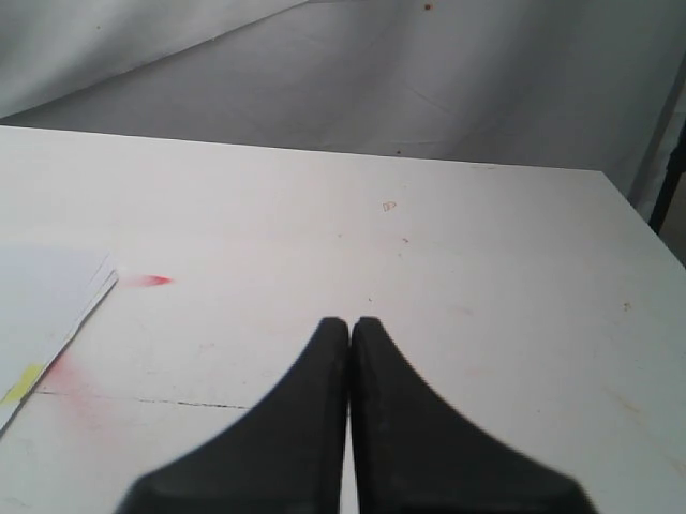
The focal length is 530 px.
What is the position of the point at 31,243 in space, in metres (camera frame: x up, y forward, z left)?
(-0.007, 0.468, 0.272)

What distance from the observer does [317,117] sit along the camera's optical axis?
0.94 meters

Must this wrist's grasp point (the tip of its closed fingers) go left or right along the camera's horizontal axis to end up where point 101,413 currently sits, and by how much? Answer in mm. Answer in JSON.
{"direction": "left", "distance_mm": 146}

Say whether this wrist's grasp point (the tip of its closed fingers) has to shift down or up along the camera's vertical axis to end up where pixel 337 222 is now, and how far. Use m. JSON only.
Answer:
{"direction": "up", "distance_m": 0.047}

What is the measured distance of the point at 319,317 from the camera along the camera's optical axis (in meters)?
0.41

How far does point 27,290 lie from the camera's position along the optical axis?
16.00 inches

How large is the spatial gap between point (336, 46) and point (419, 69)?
14.5 centimetres

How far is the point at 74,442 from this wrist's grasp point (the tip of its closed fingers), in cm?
25.2

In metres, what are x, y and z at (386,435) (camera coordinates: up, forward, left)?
(-0.026, 0.069, -0.006)

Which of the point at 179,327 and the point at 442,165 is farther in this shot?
the point at 442,165

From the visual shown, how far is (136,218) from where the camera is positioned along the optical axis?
0.51 metres

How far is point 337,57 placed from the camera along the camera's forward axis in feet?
2.89

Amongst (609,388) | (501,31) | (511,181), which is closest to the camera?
(609,388)

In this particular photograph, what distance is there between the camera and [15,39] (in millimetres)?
854

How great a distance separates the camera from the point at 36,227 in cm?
48.9

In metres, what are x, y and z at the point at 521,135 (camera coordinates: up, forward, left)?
(0.179, 0.950, -0.322)

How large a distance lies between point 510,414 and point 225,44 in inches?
29.16

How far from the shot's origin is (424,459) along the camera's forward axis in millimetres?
62

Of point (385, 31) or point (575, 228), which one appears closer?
point (575, 228)

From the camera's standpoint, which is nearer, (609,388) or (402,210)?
(609,388)

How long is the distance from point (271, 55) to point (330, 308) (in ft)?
1.95

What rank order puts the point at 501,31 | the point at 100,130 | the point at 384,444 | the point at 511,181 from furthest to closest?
1. the point at 100,130
2. the point at 501,31
3. the point at 511,181
4. the point at 384,444

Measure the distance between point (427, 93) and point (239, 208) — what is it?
1.631 feet

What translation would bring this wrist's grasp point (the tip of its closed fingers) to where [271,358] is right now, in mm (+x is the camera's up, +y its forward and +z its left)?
(-52, 247, 50)

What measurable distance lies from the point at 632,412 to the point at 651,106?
74.0 cm

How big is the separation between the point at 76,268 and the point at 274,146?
574 mm

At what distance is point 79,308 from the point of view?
1.288 ft
